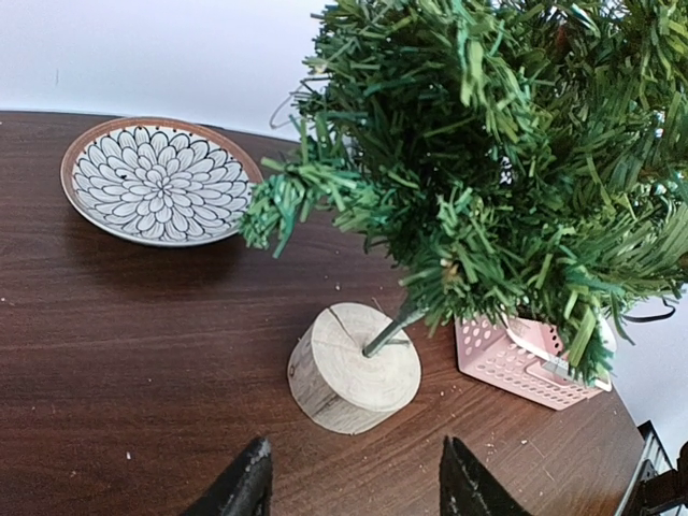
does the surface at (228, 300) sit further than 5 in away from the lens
yes
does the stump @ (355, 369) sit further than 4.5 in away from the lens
yes
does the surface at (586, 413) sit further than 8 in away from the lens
yes
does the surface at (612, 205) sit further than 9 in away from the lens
no
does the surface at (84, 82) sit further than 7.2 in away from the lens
yes
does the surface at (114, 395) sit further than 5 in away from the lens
yes
